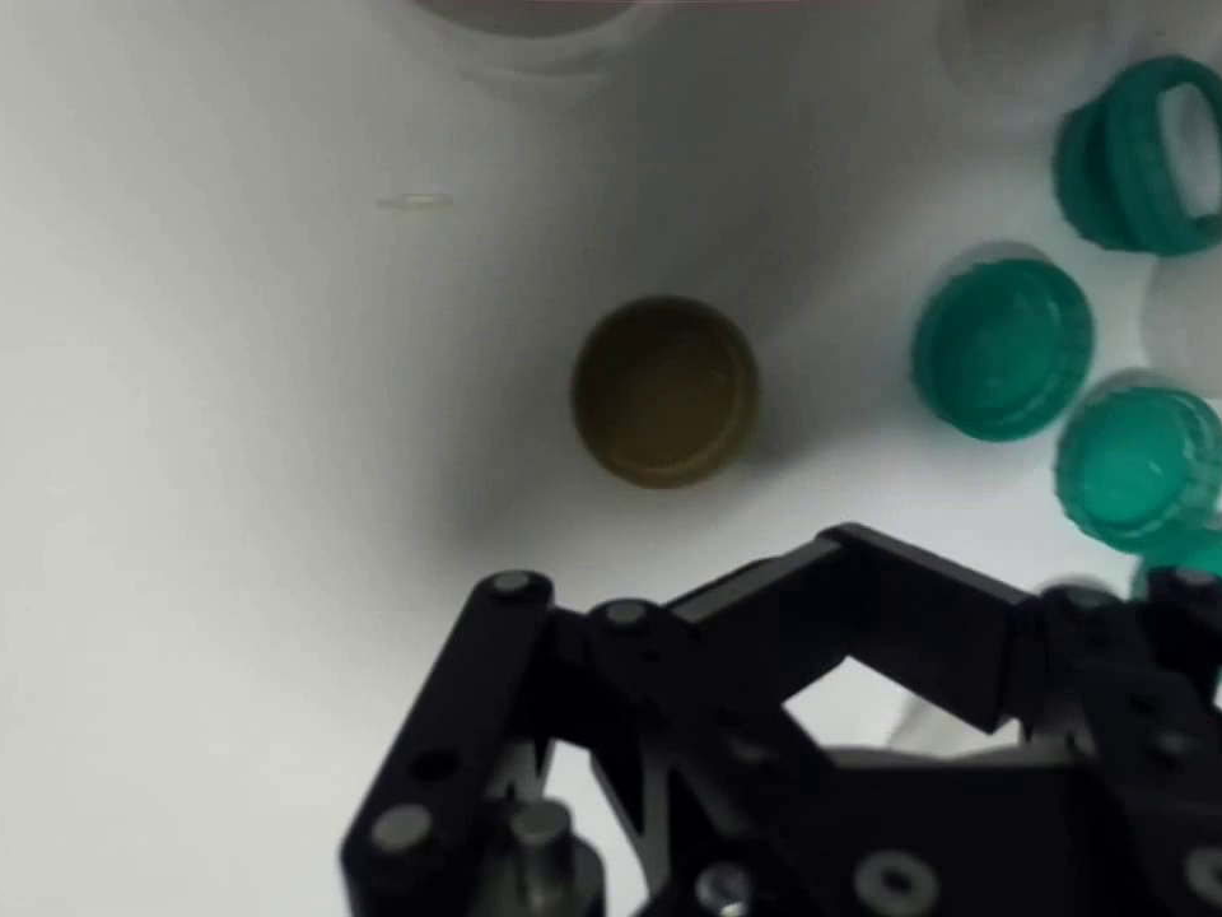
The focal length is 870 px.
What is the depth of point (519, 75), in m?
0.169
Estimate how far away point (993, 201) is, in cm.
19.3
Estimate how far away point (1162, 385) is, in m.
0.209
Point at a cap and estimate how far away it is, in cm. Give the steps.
Location: (663, 391)
Opposite edges: (665, 296), (665, 488)
Size in the image = 488 - 296 = 192 px
Real size ≈ 4.1 cm
Depth = focal length × real size / size in the image = 870 × 4.1 / 192 = 18.6 cm
